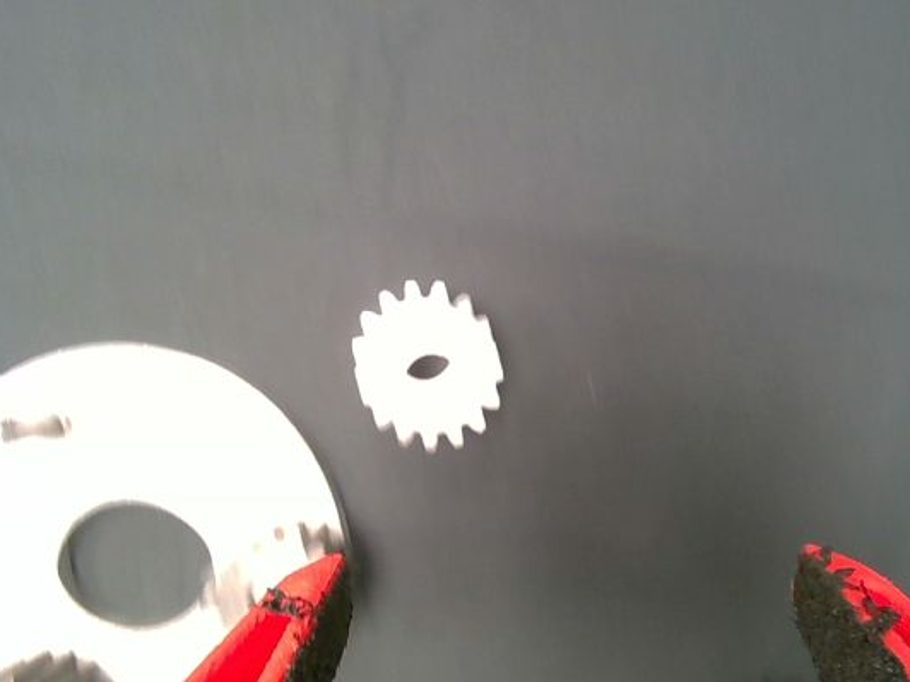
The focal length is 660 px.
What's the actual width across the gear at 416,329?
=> About 4.7 centimetres.
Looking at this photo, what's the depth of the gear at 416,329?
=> About 21.9 centimetres.
